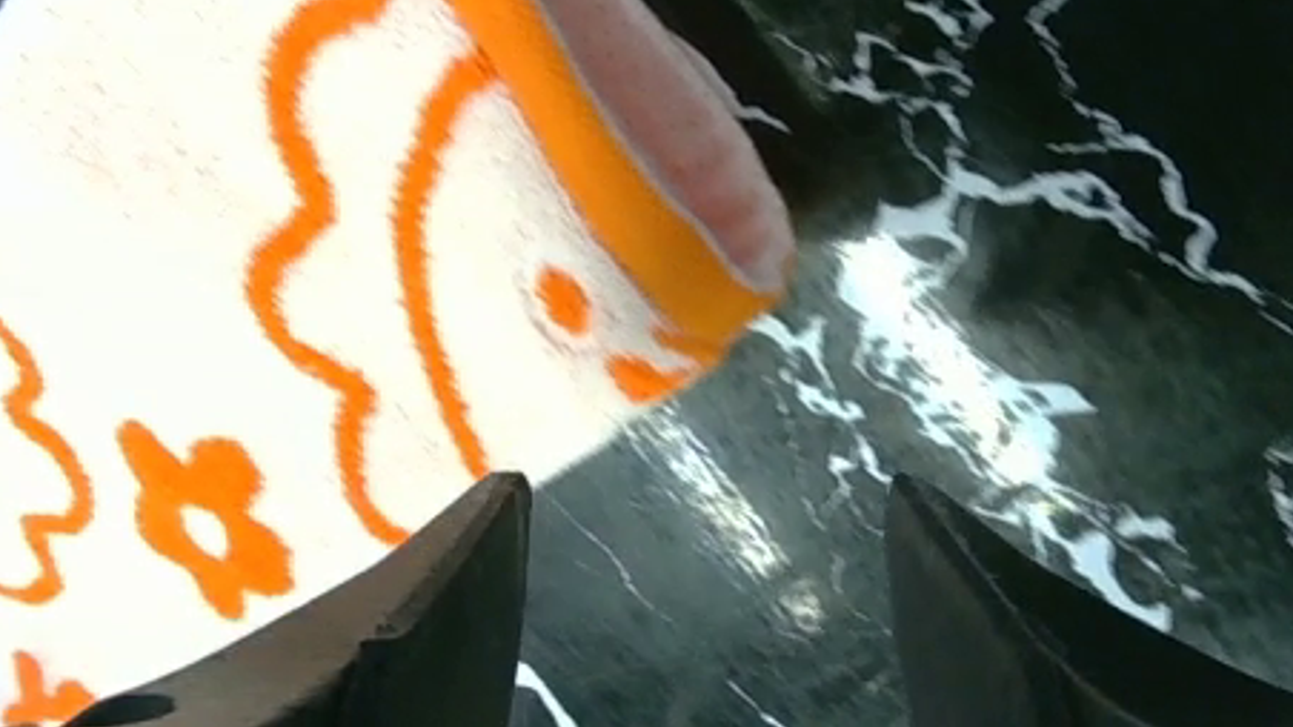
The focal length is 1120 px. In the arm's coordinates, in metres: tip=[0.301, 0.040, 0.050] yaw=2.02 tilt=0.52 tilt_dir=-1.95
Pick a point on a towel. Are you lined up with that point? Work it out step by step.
Towel: at (321, 198)
Where the gripper would land: (796, 364)
Gap right in the image ≈ -0.080 m
Gap up in the image ≈ 0.022 m
Image right, in the arm's axes = (cos(yaw), sin(yaw)) = (cos(2.02), sin(2.02)) = (-0.434, 0.901)
Image up, in the arm's axes = (-sin(yaw), cos(yaw)) = (-0.901, -0.434)
Move = gap right × image right + gap up × image up = -0.080 × (-0.434, 0.901) + 0.022 × (-0.901, -0.434) = (0.015, -0.082) m
Goal = tip + move = (0.301, 0.040) + (0.015, -0.082) = (0.316, -0.042) m
Distance to move = √(0.015² + (-0.082)²) = 0.083 m
Lined up (within 0.02 m)? 0.083 ≥ 0.02, so no
